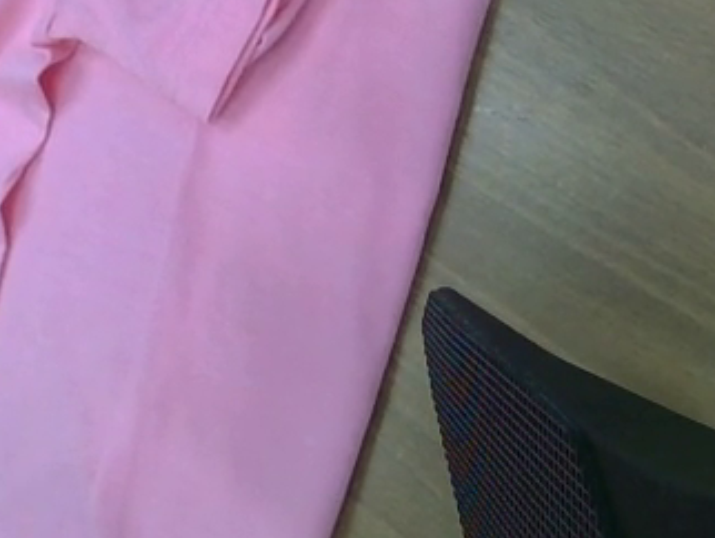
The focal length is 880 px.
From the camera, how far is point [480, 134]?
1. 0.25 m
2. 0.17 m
1
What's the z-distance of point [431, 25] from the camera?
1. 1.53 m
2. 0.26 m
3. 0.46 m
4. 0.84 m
2
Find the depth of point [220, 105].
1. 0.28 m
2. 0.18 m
1
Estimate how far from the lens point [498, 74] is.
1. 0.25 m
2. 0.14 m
1
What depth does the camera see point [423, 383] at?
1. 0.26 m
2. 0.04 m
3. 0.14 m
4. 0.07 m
1
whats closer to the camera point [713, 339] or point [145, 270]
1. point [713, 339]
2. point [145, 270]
1
